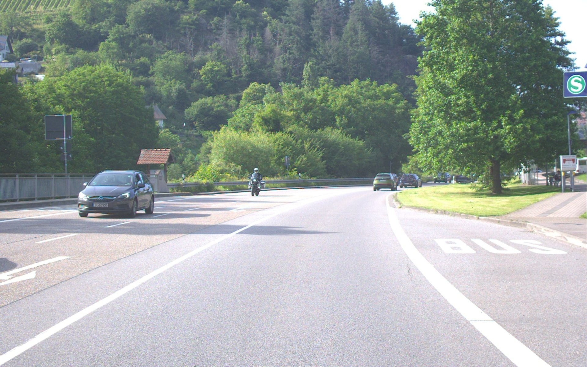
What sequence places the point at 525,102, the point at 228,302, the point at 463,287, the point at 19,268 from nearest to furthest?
1. the point at 228,302
2. the point at 463,287
3. the point at 19,268
4. the point at 525,102

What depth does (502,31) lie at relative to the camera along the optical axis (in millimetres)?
64175

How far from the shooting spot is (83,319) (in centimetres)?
1062

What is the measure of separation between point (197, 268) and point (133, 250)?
3775mm

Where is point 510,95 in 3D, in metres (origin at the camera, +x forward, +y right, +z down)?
(62.28, 13.00, -4.95)

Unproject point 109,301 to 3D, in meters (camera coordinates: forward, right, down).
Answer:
(12.32, -2.14, 1.42)

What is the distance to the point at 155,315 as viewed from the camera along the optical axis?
1109cm

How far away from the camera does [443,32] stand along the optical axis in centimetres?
6396

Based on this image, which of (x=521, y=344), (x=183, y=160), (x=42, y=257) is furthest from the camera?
(x=183, y=160)

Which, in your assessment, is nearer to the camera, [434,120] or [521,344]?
[521,344]

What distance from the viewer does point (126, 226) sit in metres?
28.4

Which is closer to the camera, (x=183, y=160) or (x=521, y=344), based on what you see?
(x=521, y=344)

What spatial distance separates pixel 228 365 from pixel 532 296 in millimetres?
5810

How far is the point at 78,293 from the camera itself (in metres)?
13.0

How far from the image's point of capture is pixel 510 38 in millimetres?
63568

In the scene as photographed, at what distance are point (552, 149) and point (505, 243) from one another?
134 ft

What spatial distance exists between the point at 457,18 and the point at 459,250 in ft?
146

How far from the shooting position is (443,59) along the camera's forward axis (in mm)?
64396

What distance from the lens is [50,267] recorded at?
53.8 ft

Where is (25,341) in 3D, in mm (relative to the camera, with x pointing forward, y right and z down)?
(9323, -2368, 1428)

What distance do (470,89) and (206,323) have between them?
53.2 m

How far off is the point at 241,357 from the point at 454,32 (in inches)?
2238

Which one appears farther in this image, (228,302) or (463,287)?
(463,287)
